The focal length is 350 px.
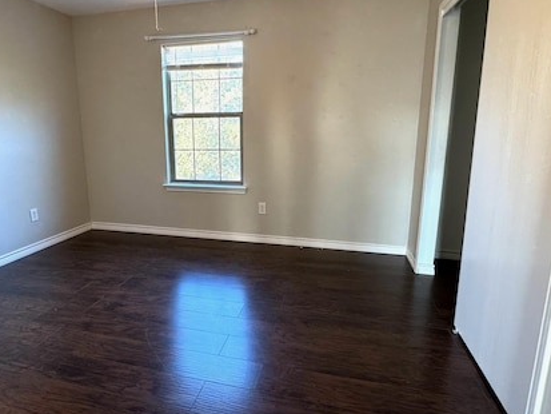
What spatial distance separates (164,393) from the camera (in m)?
1.63

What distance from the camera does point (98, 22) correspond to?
11.5 ft

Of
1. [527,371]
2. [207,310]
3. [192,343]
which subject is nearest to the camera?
[527,371]

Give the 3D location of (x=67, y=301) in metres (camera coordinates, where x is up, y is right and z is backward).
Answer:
(-0.67, -1.49, -2.41)

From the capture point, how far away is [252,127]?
348 centimetres

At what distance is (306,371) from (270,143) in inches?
87.3

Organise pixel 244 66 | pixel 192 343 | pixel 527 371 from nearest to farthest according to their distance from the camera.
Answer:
pixel 527 371 < pixel 192 343 < pixel 244 66

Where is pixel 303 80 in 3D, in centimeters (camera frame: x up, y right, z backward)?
(119, 24, -330)

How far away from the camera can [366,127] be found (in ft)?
10.8

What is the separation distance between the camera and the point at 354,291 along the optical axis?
2.71 meters

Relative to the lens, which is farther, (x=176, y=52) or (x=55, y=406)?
(x=176, y=52)

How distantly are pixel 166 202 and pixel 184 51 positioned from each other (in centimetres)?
161

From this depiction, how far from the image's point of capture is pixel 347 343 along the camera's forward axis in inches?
81.5

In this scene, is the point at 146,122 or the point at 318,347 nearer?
the point at 318,347

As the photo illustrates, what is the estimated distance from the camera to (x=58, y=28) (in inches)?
132

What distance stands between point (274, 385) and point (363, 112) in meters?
2.45

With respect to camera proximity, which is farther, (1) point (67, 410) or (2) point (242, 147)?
(2) point (242, 147)

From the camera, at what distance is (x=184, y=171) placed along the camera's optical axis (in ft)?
12.6

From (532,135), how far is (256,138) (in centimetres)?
242

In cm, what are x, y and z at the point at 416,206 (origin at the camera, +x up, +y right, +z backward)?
(1, 120, -318)

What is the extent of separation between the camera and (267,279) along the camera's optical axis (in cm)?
286

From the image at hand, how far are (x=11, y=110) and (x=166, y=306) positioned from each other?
2314mm

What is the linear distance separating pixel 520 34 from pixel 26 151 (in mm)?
3743
